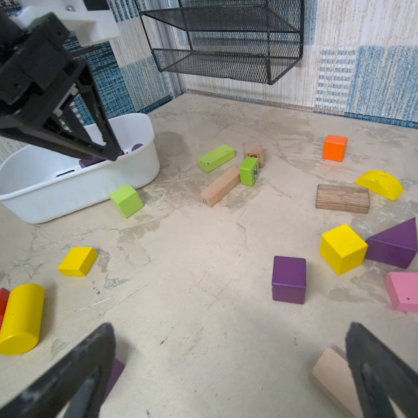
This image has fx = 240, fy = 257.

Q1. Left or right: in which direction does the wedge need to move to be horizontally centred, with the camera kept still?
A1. left

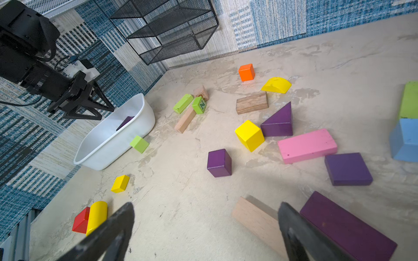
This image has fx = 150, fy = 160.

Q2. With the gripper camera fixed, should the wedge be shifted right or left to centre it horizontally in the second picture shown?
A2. left

